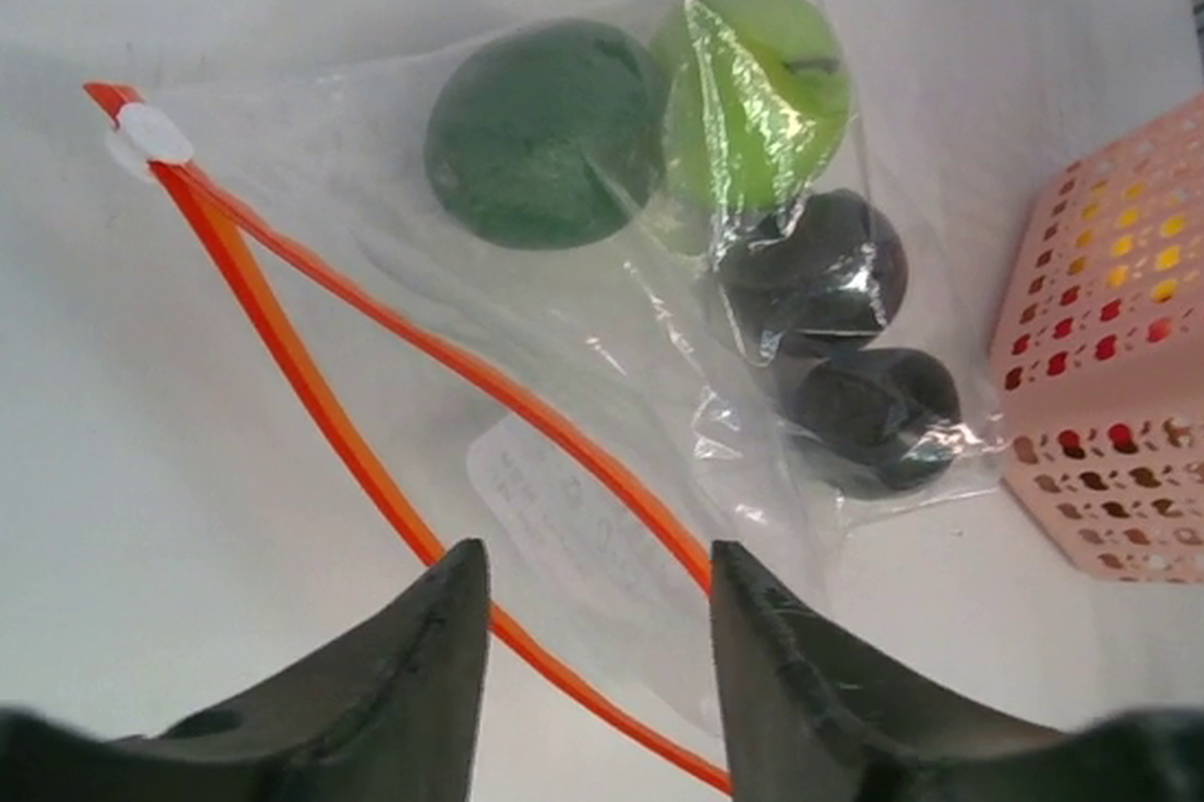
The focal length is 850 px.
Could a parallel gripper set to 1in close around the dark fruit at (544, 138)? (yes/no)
no

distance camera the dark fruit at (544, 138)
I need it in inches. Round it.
9

